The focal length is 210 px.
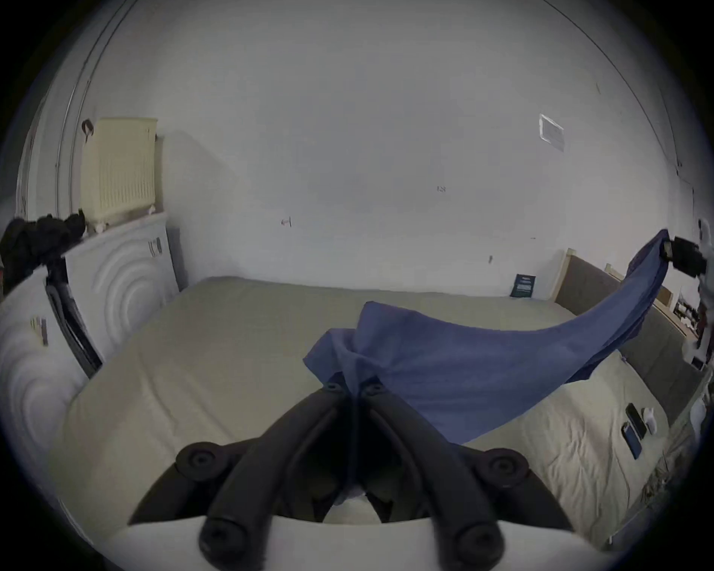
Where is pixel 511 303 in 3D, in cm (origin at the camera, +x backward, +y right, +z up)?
(-90.2, 78.7, -9.3)

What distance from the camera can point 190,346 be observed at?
1.532 feet

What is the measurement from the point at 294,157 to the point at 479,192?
2.647 feet

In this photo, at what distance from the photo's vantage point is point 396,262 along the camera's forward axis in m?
0.933

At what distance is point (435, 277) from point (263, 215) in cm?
83.0

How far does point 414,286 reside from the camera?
98.7cm

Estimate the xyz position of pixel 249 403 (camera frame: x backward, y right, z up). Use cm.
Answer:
(-35.9, -22.1, -24.3)

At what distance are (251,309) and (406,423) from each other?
731mm

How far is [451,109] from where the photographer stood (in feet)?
2.096

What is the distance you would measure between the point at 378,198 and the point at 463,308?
579 millimetres

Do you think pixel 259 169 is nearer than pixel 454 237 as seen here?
Yes

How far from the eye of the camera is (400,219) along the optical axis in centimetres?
85.4

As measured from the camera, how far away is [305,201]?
0.814 m

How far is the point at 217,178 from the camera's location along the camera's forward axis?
29.32 inches

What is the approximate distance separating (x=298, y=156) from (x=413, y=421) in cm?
90.9

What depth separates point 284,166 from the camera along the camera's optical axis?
74.8 cm

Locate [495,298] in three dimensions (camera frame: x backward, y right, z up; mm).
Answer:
(-950, 714, -67)

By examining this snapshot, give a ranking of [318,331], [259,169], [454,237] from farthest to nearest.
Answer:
[454,237] > [259,169] > [318,331]

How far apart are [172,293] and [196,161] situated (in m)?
0.639

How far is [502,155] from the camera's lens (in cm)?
71.4

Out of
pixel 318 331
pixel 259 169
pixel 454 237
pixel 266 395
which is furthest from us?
pixel 454 237

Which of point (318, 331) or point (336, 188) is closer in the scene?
point (318, 331)
